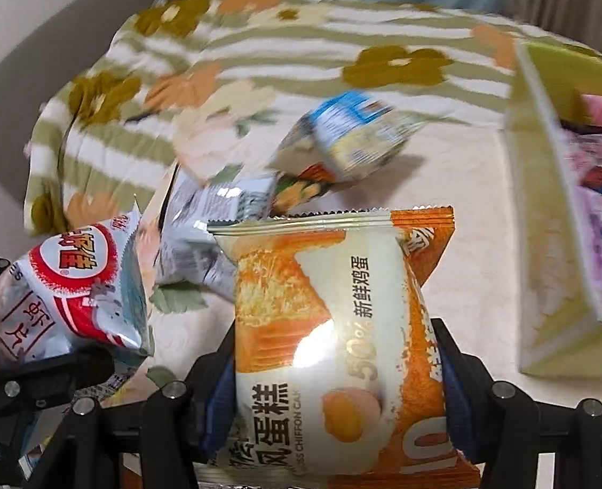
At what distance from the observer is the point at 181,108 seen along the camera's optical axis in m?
0.75

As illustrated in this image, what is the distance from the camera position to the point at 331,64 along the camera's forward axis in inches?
28.08

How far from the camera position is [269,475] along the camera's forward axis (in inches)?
2.86

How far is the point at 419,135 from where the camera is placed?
322 mm

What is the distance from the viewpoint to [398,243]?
9.3cm

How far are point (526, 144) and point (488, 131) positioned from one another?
11.6 centimetres

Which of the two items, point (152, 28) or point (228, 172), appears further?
point (152, 28)

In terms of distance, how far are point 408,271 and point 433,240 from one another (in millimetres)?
21

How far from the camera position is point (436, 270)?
252 millimetres

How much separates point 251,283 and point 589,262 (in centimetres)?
15.2

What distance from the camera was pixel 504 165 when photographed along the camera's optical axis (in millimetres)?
285

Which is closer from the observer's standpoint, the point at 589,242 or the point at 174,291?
the point at 589,242

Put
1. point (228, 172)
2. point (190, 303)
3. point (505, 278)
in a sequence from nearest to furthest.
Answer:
point (505, 278) < point (190, 303) < point (228, 172)

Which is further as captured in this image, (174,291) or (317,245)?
(174,291)

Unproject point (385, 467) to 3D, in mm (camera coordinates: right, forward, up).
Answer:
(20, 68, -58)

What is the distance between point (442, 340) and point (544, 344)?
0.459 ft

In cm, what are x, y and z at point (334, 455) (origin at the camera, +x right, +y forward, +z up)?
(0.7, 7.0, -5.3)

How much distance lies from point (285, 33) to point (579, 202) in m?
0.91

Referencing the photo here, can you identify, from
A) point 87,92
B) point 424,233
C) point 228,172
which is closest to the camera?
point 424,233

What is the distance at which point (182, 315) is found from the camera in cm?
27.6

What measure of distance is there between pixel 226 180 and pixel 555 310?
0.31m

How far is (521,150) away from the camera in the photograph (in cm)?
22.8

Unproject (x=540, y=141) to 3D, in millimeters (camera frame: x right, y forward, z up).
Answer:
(162, 173, 72)
